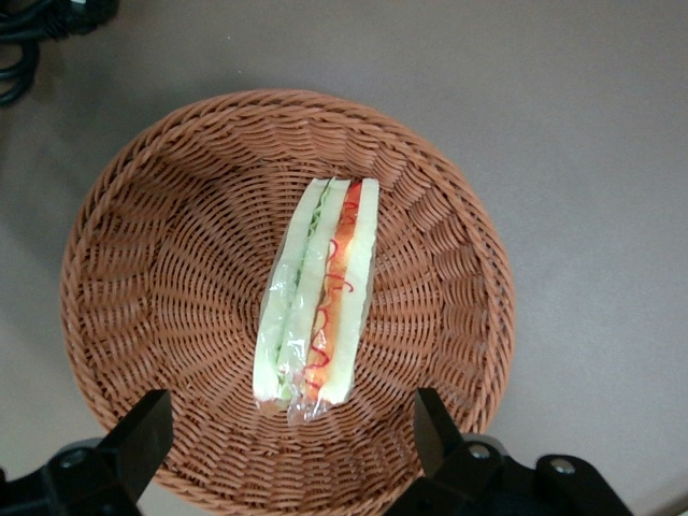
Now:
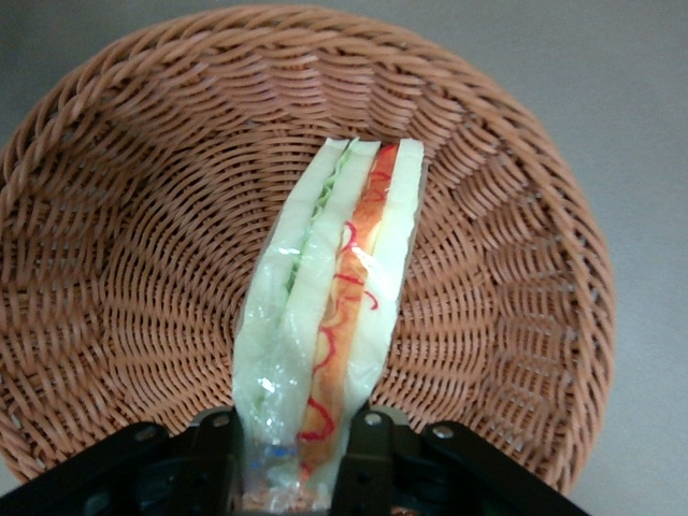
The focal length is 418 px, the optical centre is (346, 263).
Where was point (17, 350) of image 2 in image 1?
[95, 322]
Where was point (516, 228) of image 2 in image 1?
[449, 239]
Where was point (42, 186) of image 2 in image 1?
[118, 206]
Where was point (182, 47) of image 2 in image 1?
[217, 117]
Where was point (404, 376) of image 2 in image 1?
[372, 347]
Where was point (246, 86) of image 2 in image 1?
[259, 138]
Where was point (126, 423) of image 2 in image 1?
[166, 380]
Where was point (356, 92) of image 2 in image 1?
[335, 144]
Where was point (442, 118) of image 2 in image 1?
[394, 163]
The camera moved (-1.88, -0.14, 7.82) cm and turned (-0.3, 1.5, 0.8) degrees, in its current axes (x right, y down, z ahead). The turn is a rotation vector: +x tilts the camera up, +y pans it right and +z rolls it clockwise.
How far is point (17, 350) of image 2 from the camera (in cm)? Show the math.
Match in image 1: (95, 322)
Lens distortion: small
Without the rotation = (95, 322) rotated by (0.3, -1.5, -0.8) degrees = (81, 324)
Disparity in x = 81 - 17 = 64 px
Pixels from centre = 81 - 346 = -265 px
Depth = (focal length * move right - pixels from centre * move ahead) / disparity = (418 * (-1.88) - (-265) * 7.82) / 64 = (-785.84 - (-2072.3)) / 64 = 1286.46 / 64 = 20.1 cm
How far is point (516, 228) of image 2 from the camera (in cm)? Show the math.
Match in image 1: (449, 239)
Lens distortion: small
Without the rotation = (449, 239) rotated by (0.3, -1.5, -0.8) degrees = (437, 236)
Disparity in x = 437 - 516 = -79 px
Pixels from centre = 437 - 346 = 91 px
Depth = (focal length * move right - pixels from centre * move ahead) / disparity = (418 * (-1.88) - 91 * 7.82) / (-79) = (-785.84 - 711.62) / (-79) = -1497.46 / (-79) = 19.0 cm
